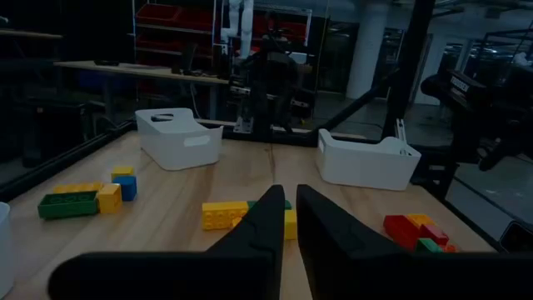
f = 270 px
Operator: In pixel coordinates with the origin at the top-left and y increasing downward, which has the smaller y value: the blue cube @ x=127, y=182 or the red block @ x=430, y=232?
Robot: the blue cube
Operator: If the image were rotated by 180 degrees, would the red block @ x=430, y=232 lie to the left or right of the green block @ x=71, y=204?
Robot: left
Operator: If a reach ended at the blue cube @ x=127, y=182 instead of the red block @ x=430, y=232, which way must the arm go to fix it, left or right?
Robot: right
Operator: If the photo is rotated 90 degrees clockwise, which ends up farther left: the red block @ x=430, y=232 or the blue cube @ x=127, y=182?
Robot: the red block
